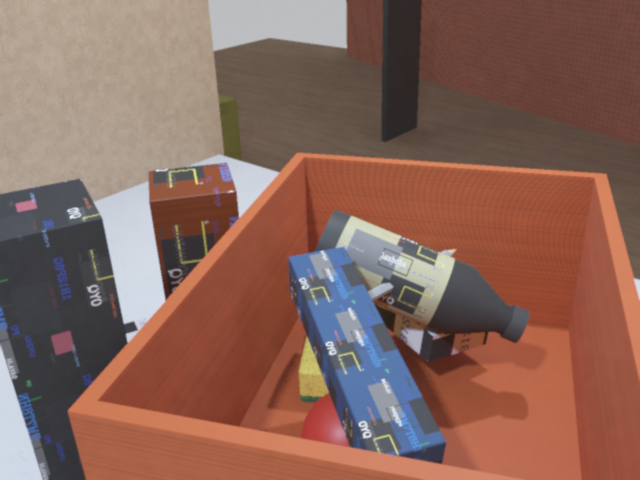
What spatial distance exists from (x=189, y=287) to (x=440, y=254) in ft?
0.726

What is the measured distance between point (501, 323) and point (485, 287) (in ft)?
0.109

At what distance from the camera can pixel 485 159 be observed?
3396mm

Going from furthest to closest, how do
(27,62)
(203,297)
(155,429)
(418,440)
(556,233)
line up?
1. (27,62)
2. (556,233)
3. (203,297)
4. (418,440)
5. (155,429)

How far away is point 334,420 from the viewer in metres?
0.469

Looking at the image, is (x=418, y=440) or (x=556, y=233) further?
(x=556, y=233)

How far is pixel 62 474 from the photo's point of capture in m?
0.445

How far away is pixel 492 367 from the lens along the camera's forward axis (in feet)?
2.056

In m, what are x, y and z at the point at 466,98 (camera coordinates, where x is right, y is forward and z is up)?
(0.983, 4.413, 0.949)

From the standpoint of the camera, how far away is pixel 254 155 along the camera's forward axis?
355.7 cm

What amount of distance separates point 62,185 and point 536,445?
1.361 feet

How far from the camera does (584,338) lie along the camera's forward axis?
563mm

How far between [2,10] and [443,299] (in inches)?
26.58

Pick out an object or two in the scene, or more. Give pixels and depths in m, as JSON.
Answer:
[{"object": "box", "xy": [361, 360], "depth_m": 0.429}]

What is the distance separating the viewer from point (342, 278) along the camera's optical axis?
0.492 metres

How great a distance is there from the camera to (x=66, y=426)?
1.416 feet

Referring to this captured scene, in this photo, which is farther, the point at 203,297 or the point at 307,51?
the point at 307,51

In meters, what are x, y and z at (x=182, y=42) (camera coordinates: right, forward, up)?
(-0.221, 1.058, 0.318)
